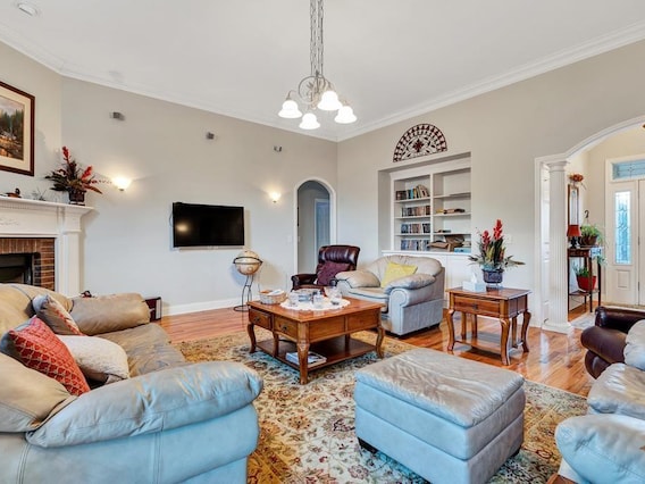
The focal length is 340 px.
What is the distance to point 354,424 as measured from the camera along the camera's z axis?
1995mm

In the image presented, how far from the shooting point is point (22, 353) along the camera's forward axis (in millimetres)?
1178

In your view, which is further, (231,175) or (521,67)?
(231,175)

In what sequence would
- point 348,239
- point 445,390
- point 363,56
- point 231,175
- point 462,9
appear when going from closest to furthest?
1. point 445,390
2. point 462,9
3. point 363,56
4. point 231,175
5. point 348,239

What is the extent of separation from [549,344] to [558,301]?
0.78m

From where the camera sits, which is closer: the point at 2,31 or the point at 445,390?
the point at 445,390

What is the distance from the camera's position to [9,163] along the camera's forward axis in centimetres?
359

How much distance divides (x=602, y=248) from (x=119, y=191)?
747 centimetres

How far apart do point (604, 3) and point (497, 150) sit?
5.87ft

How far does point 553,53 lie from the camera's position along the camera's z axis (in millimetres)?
3913

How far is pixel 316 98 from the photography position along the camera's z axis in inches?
128

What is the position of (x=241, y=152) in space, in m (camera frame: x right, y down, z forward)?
(-1.34, -1.47, 5.70)

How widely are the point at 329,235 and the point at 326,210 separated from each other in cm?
115

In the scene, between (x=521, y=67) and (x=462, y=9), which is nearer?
(x=462, y=9)

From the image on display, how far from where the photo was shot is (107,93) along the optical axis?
4.48 meters

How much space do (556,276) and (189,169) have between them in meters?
5.17

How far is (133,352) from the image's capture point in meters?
2.11

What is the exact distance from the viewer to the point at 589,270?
5018 mm

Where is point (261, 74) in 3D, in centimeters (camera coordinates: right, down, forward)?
(-77, -212, 437)

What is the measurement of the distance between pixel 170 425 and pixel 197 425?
0.31 feet

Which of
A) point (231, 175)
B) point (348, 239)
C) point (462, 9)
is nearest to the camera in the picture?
point (462, 9)

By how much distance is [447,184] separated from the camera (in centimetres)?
594

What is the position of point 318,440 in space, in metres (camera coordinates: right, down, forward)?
(-0.02, 1.11, 1.93)
